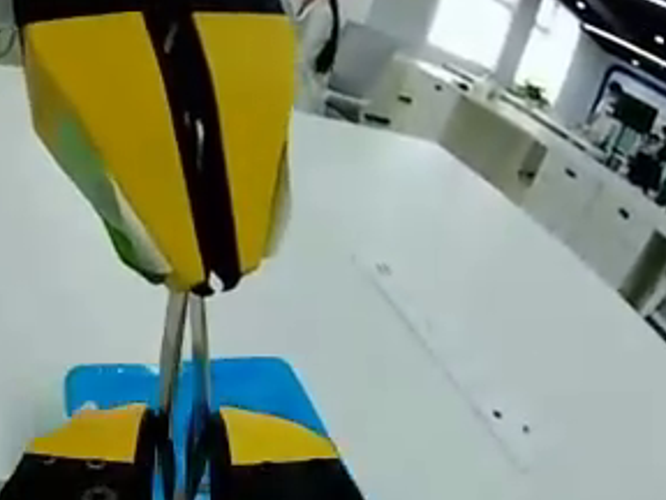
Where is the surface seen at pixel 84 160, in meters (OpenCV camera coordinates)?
(-0.039, -0.014, 0.069)

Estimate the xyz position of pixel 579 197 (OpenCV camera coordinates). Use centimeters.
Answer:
(132.7, -22.1, 235.4)

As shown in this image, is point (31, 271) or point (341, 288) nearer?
point (31, 271)

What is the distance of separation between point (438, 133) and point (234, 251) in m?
3.267

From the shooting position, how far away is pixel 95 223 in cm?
37.5

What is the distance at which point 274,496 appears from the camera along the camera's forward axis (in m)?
0.077

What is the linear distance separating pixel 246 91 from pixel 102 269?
30.1cm

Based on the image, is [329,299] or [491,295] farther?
[491,295]

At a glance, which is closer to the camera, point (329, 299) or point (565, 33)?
point (329, 299)

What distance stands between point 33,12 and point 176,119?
31 mm

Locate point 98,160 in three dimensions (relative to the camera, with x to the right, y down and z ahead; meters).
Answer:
(-0.035, -0.013, 0.066)

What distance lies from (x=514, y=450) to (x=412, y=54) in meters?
4.509

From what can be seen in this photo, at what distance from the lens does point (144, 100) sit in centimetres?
7.0

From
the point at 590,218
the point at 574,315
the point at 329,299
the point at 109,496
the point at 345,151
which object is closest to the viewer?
the point at 109,496

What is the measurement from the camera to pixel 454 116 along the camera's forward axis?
3.070 meters

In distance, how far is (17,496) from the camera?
0.193 feet

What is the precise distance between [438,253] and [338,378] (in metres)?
0.307

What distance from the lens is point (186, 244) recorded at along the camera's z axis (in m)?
0.072

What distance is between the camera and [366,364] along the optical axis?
1.248ft

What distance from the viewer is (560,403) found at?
44.6cm

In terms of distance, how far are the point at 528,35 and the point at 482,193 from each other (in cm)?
572.2

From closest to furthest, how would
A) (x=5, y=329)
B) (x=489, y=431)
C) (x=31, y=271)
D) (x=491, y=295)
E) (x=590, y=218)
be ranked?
(x=5, y=329) → (x=31, y=271) → (x=489, y=431) → (x=491, y=295) → (x=590, y=218)

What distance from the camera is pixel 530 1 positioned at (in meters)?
5.330
